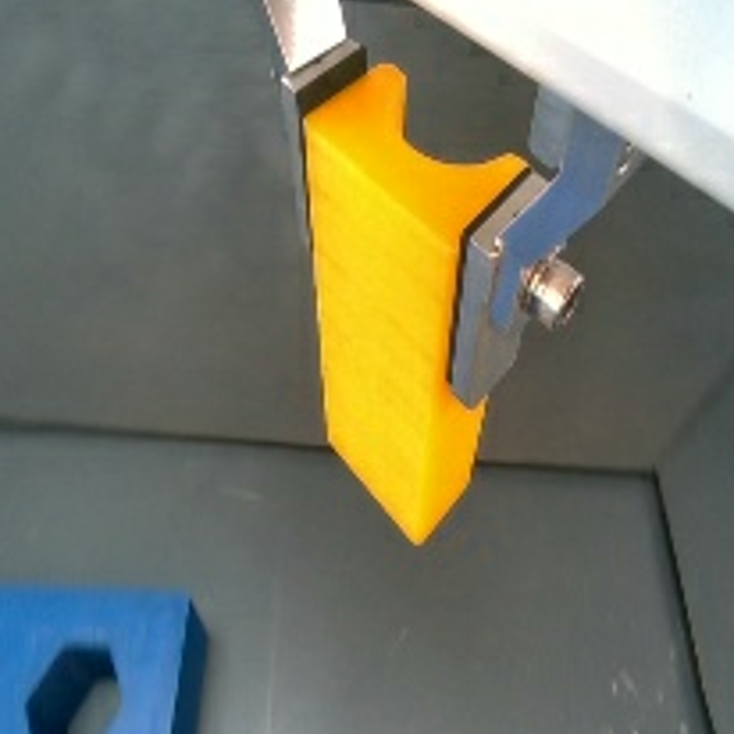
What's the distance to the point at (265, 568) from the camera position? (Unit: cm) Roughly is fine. 34 cm
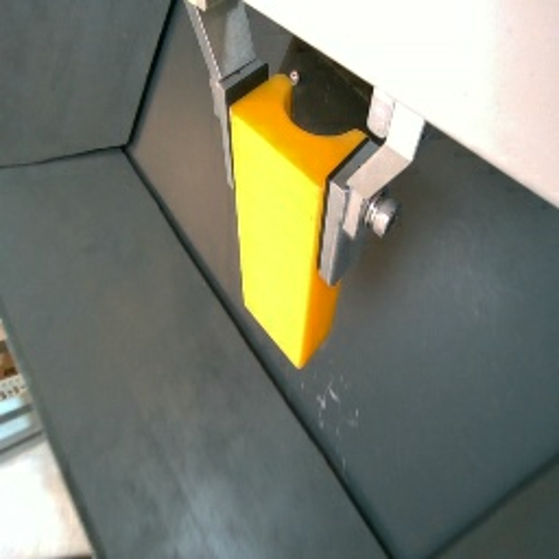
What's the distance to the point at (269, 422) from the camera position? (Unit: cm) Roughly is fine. 35 cm
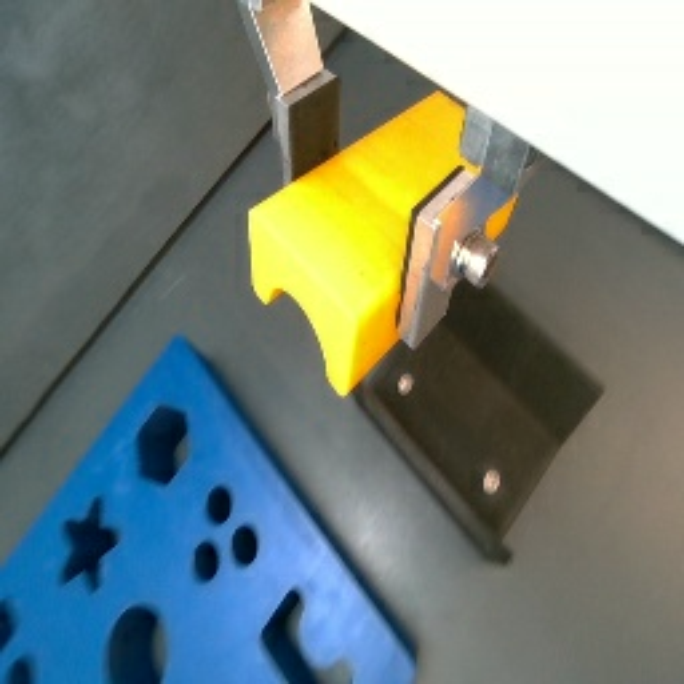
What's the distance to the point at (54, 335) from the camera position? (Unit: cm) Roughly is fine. 36 cm
